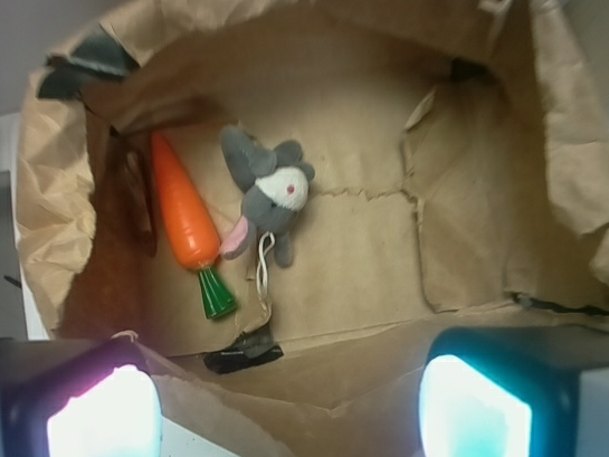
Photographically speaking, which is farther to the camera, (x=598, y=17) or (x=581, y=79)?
(x=598, y=17)

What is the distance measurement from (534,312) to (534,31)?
0.151m

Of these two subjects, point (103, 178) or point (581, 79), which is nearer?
point (581, 79)

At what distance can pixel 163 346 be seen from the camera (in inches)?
9.25

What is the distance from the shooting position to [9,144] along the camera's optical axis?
0.260 metres

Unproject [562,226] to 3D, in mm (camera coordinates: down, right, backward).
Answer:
(-1, 111, -160)

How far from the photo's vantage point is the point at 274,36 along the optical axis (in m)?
0.222

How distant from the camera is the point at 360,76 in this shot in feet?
0.828

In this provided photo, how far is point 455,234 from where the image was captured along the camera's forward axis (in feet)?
0.816

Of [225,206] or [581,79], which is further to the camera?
[225,206]

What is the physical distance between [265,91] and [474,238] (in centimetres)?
17.1

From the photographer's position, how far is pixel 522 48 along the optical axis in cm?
16.3

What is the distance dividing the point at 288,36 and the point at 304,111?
49 mm

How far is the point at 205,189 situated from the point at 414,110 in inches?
5.98

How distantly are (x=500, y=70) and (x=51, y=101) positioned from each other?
0.717 feet

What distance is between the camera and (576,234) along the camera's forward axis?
0.506ft

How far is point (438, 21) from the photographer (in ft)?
0.595

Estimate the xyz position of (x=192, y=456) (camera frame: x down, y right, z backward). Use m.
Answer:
(0.151, -0.073, -0.230)

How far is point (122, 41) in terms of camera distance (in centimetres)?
14.5

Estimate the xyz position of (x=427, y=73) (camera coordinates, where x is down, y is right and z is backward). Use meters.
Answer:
(-0.105, 0.083, -0.252)

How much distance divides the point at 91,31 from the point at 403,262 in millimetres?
215
